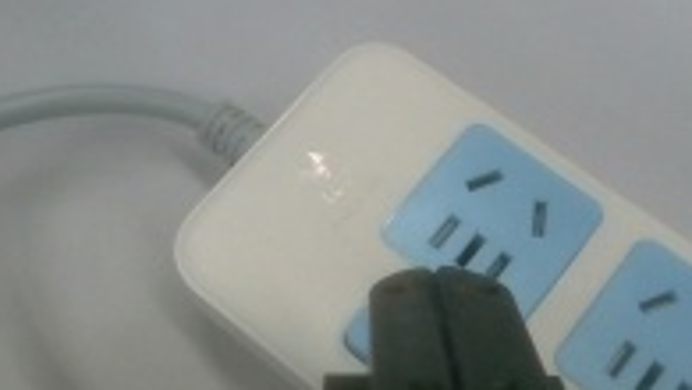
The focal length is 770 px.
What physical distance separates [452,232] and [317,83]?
0.045m

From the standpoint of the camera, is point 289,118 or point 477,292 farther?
point 289,118

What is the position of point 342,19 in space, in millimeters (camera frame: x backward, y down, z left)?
(-212, -46, 1)

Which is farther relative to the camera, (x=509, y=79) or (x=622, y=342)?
(x=509, y=79)

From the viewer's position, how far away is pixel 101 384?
0.174m

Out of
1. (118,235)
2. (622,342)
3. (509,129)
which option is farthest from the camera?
(118,235)

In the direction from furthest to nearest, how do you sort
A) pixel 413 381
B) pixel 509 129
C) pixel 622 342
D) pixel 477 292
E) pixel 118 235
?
pixel 118 235, pixel 509 129, pixel 622 342, pixel 477 292, pixel 413 381

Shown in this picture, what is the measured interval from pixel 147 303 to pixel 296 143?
0.054 meters

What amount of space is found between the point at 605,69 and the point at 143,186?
0.400 feet

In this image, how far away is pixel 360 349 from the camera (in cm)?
14.6

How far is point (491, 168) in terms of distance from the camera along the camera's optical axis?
0.161m

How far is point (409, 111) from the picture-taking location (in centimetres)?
16.7

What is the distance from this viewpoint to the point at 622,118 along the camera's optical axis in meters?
0.198

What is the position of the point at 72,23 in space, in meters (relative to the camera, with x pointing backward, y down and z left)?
(-0.214, -0.046, 0.073)

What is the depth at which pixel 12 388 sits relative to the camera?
0.174 meters

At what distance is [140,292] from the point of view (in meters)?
0.182

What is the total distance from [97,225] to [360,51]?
0.076 metres

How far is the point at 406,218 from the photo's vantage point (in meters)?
0.156

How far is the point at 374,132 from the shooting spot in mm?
165

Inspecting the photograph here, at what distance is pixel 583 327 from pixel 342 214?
5.3cm

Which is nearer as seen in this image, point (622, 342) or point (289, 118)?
point (622, 342)

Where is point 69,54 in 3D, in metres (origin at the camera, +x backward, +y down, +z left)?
(-0.210, -0.036, 0.073)

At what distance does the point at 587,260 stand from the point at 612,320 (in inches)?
0.51
